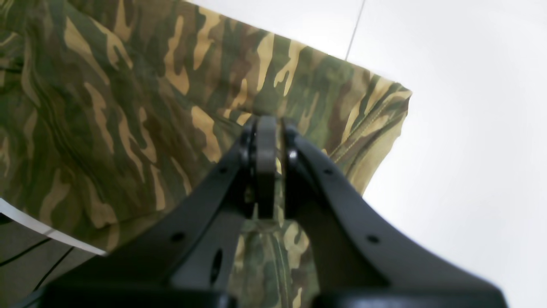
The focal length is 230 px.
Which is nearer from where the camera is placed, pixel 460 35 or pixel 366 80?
pixel 366 80

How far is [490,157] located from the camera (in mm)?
215

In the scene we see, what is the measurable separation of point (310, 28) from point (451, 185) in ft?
0.640

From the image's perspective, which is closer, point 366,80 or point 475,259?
point 366,80

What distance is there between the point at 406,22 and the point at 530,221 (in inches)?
8.74

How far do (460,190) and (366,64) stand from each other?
0.147 meters

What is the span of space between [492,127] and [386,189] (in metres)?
0.111

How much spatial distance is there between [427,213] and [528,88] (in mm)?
145

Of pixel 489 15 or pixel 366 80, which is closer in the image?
pixel 366 80

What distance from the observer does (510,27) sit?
0.670 feet

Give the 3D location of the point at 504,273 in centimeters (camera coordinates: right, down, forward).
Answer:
(22.4, 11.6, 22.4)

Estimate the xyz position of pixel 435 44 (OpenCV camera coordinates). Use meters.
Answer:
(0.144, -0.098, 0.208)

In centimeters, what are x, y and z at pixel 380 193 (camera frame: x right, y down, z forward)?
(10.0, 3.7, 22.1)

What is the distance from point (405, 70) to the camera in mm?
211

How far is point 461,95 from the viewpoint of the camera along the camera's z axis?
0.692 feet

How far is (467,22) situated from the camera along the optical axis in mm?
205

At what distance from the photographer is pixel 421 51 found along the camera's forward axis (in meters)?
0.209

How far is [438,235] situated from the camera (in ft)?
0.731

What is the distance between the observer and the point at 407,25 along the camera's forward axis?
0.680 feet

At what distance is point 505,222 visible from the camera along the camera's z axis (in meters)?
0.220

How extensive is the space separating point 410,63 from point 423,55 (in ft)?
0.043
